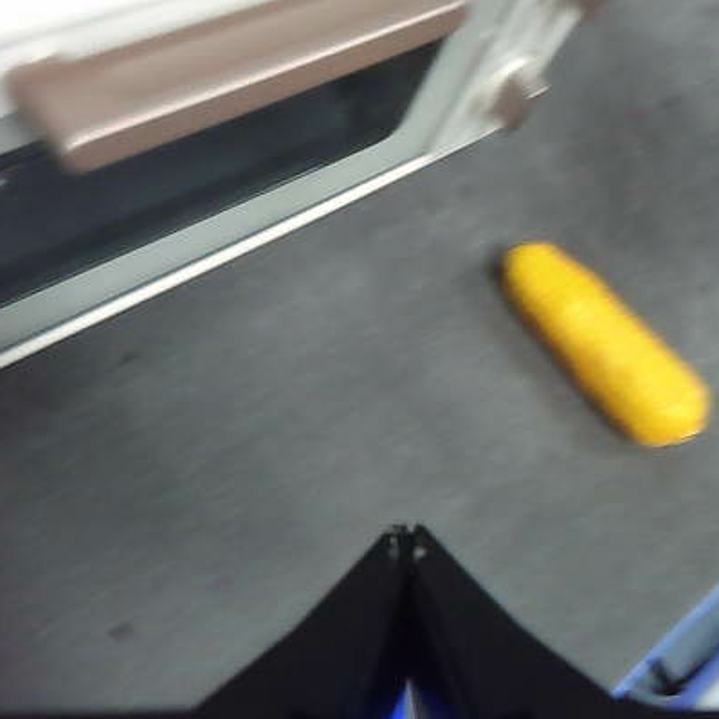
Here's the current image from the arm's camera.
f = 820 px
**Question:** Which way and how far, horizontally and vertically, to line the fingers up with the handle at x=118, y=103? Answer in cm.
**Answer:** left by 7.0 cm, then up by 6.6 cm

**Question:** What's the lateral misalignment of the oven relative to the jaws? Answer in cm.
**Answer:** left by 8.1 cm

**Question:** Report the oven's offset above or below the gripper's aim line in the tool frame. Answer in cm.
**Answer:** up by 5.9 cm

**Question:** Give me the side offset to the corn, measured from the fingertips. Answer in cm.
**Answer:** right by 11.2 cm

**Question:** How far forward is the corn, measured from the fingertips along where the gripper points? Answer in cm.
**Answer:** ~30.1 cm

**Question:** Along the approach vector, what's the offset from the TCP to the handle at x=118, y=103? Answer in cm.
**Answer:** ~10.4 cm

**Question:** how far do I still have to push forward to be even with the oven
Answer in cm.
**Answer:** ~9.3 cm

